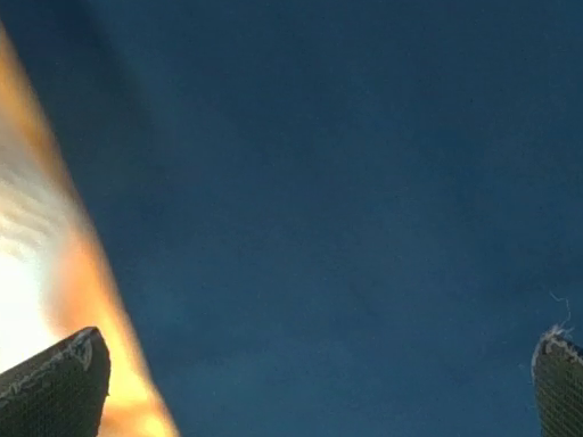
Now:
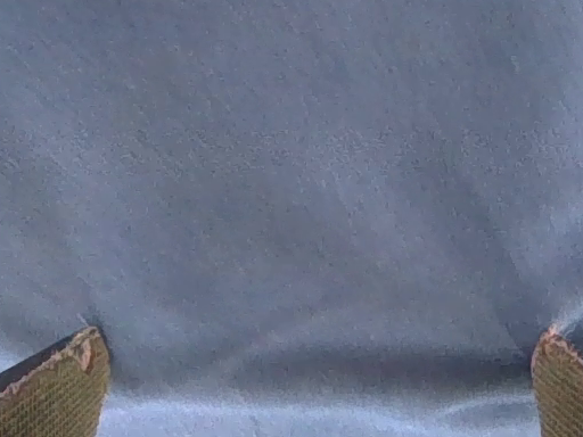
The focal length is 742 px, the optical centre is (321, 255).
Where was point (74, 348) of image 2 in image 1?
on the gripper
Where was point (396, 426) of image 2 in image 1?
out of view
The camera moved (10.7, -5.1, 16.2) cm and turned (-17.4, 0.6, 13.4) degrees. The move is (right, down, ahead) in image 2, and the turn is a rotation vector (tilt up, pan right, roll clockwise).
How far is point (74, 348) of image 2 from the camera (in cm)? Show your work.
In image 1: it moves with the camera, so can't triangulate
Estimated depth ≈ 13.3 cm
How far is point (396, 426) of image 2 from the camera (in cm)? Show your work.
In image 1: out of view, so can't triangulate
Estimated depth ≈ 17.1 cm
